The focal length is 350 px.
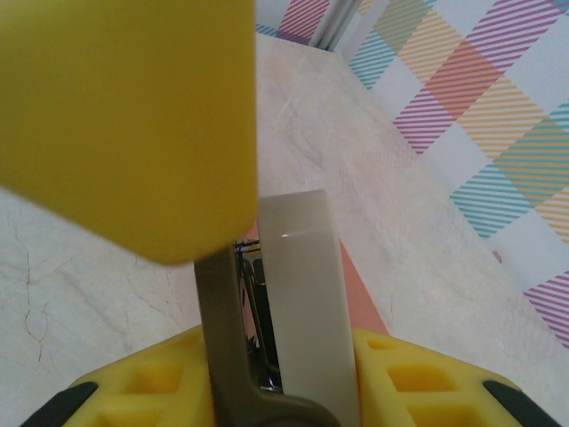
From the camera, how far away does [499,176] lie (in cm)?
50.8

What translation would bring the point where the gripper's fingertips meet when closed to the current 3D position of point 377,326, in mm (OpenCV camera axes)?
(77, 55, 188)

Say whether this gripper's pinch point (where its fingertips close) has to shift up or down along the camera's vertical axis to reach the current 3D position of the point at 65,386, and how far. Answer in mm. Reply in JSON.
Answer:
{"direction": "down", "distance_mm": 65}

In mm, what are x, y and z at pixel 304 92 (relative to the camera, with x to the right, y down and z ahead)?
(39, -194, 557)

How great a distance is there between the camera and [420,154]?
1.988 ft

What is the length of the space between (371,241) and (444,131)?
0.942 ft

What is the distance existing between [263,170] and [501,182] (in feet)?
1.18

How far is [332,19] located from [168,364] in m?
0.79

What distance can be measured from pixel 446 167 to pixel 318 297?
1.888ft

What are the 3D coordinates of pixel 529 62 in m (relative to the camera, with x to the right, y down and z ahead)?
(0.340, -0.207, 0.472)

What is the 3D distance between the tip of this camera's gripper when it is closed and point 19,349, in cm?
19.5

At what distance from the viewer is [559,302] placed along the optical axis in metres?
0.46

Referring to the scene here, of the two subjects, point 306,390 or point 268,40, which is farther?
point 268,40

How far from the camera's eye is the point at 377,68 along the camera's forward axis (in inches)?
26.34

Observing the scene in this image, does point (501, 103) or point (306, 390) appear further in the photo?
point (501, 103)

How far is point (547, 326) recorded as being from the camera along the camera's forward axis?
0.46m

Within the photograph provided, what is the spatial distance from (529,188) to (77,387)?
1.865 feet

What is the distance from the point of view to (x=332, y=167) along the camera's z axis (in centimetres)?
46.2

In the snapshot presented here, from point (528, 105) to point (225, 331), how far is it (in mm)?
565

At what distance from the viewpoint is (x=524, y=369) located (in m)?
0.39

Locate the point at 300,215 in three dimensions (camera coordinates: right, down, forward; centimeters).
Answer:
(0.4, 0.0, 7.0)

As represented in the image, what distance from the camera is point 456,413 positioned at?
0.06 meters

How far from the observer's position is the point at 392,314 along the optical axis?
1.147 feet

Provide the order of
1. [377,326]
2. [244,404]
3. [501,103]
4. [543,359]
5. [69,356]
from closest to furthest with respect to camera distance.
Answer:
[244,404] < [69,356] < [377,326] < [543,359] < [501,103]

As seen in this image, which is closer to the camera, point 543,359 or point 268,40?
point 543,359

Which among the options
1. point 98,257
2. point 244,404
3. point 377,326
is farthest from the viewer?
point 377,326

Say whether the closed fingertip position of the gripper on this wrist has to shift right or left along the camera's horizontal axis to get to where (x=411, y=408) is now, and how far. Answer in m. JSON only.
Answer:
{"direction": "right", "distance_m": 0.020}
